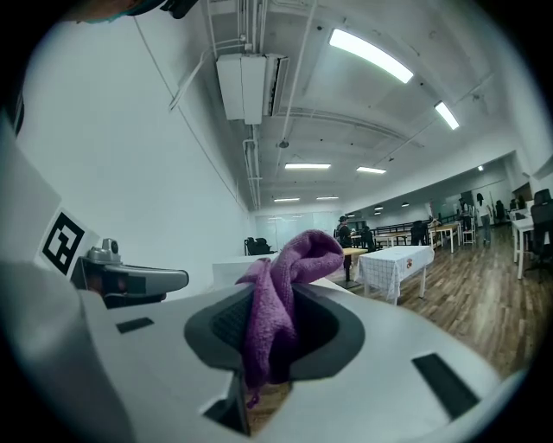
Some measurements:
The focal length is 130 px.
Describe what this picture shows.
A fisheye view shows a gripper holding a piece of fabric in a large room with white walls, a wood-look floor, tables, chairs and a few people in the background.
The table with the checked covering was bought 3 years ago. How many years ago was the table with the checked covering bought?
It was bought 3 years ago.
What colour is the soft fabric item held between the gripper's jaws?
The fabric item is purple.
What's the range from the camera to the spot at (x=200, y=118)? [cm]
About 112.1 centimeters
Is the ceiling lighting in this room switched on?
Yes, the ceiling lights are on.
